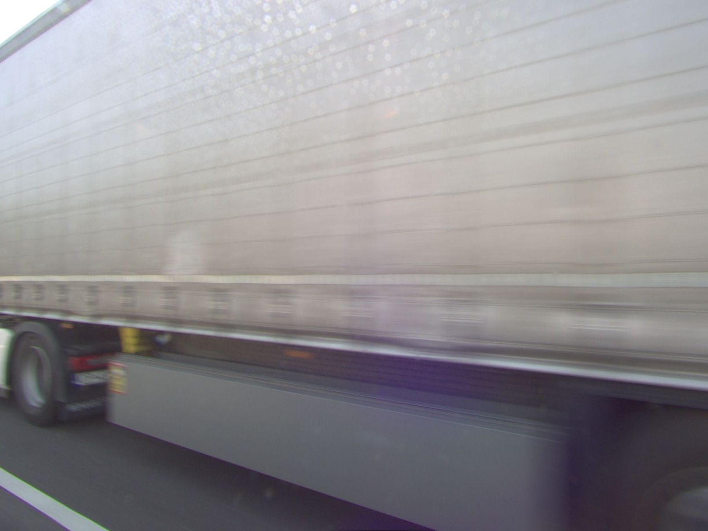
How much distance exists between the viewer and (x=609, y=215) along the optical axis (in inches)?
62.7

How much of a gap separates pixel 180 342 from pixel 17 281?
212 centimetres

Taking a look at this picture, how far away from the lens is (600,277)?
1.56 metres

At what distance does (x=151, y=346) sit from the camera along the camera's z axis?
4.08m

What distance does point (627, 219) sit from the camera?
156 centimetres

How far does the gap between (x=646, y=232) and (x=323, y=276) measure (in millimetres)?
1479

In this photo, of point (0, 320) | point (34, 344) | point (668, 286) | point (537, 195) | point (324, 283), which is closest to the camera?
point (668, 286)

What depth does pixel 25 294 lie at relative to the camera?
4660 mm

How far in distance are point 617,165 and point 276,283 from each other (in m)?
1.77

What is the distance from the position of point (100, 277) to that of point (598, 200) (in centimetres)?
377

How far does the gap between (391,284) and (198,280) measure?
1.55 metres

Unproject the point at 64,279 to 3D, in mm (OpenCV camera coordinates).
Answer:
(-2682, 131, 4230)

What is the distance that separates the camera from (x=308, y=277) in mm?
2413

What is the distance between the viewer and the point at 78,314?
402cm

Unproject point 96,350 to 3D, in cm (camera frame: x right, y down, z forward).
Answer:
(-251, 80, 441)

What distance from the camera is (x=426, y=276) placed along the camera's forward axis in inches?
78.3

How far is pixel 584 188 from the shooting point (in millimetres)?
1663

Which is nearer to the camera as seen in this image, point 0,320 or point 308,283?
point 308,283

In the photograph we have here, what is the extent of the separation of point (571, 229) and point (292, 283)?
145 cm

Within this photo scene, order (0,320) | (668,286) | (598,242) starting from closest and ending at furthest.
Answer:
(668,286) → (598,242) → (0,320)

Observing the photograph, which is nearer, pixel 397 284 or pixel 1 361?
pixel 397 284

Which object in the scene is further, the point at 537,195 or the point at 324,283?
the point at 324,283

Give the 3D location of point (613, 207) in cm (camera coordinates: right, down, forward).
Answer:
(99, -21, 160)
